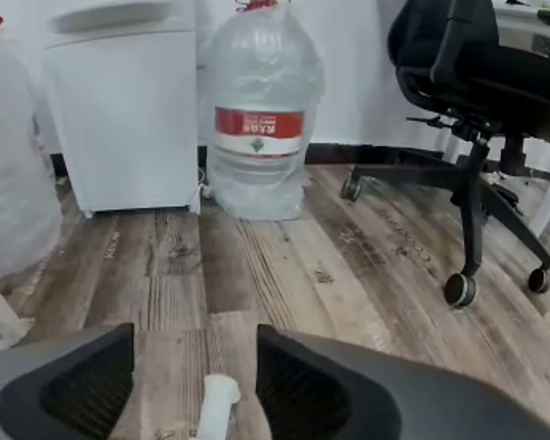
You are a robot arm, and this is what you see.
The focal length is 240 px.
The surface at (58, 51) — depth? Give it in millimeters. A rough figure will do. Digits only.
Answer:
243
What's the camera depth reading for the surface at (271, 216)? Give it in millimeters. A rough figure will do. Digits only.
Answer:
568
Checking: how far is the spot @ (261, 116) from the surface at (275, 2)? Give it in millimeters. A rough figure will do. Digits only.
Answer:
255
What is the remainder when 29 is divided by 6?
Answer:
The remainder is 5.
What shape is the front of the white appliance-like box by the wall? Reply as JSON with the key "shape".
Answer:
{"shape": "rectangular"}
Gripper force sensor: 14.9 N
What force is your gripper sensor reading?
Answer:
14.9 N
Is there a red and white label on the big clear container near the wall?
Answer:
Yes, there is.
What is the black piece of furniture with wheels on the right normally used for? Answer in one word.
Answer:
Sitting
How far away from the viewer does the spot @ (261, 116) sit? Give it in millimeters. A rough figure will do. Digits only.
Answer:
455
